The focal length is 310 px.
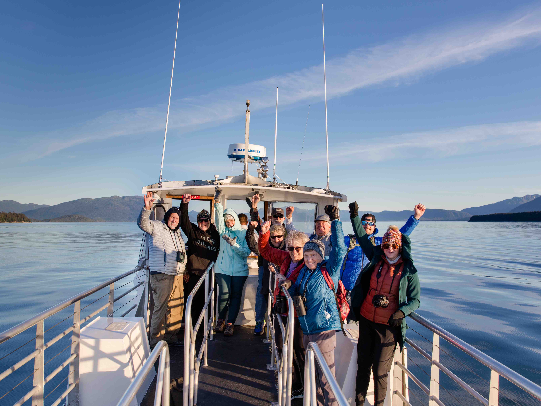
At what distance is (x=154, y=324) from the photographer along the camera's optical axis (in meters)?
3.82

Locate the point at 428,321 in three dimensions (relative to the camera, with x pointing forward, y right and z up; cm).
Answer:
(254, 129, -98)

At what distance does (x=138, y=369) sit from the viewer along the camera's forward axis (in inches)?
116

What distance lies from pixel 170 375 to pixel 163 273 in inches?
47.0

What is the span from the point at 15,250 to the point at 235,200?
106 ft

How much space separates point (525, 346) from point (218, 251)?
28.0 ft

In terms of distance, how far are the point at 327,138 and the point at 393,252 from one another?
16.2 ft

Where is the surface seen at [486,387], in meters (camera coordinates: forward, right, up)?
(5.66, 3.93, -3.37)

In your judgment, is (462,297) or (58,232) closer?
(462,297)

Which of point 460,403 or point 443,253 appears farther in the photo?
point 443,253

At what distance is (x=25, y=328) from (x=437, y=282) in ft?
53.6

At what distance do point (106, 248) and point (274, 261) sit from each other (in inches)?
1259

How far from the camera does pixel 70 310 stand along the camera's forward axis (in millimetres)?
11474

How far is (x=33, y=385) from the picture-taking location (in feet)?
7.82

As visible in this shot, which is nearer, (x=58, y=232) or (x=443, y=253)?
(x=443, y=253)

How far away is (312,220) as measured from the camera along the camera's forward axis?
277 inches

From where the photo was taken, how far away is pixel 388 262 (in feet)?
8.52

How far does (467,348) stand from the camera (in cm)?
204

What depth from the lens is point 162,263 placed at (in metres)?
3.88

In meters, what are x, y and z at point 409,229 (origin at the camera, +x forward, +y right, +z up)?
(3.31, 1.48, -0.29)

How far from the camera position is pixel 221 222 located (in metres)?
4.29

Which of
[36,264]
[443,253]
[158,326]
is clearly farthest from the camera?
[443,253]

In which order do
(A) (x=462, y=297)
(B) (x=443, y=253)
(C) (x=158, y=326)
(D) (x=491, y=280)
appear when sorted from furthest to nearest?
(B) (x=443, y=253) > (D) (x=491, y=280) > (A) (x=462, y=297) > (C) (x=158, y=326)
